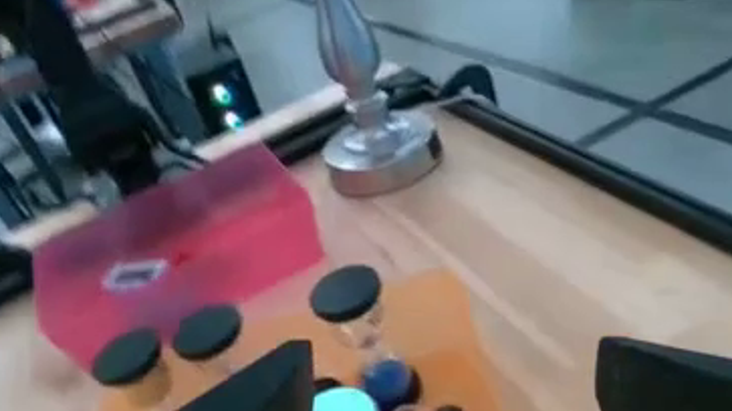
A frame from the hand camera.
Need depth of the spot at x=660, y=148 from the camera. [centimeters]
211 centimeters
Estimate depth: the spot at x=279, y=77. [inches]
139 inches
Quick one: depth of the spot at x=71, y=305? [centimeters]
65 centimeters
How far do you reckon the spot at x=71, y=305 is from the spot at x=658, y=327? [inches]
21 inches
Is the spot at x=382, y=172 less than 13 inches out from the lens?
No
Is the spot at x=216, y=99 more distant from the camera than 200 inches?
No
